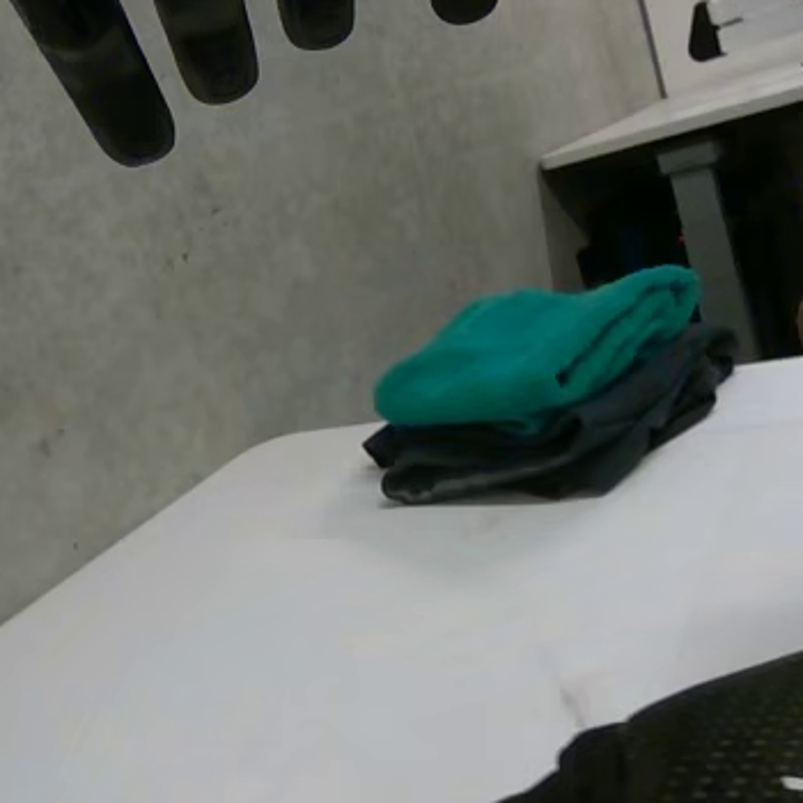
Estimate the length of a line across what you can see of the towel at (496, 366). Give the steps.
Physical span ~ 22.8 cm
Edge pixels: (378, 387), (678, 334)
Span in pixels = sqrt((678 - 378)**2 + (387 - 334)**2) = 305 px
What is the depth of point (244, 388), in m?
0.96
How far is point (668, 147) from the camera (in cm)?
169.0
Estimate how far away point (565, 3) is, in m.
2.07
